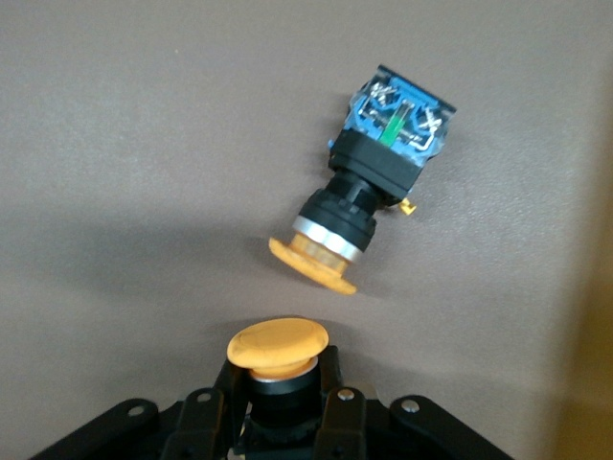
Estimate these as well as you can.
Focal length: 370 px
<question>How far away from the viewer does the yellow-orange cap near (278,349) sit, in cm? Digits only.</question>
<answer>13.1</answer>
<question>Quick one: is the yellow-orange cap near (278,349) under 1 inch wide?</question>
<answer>no</answer>
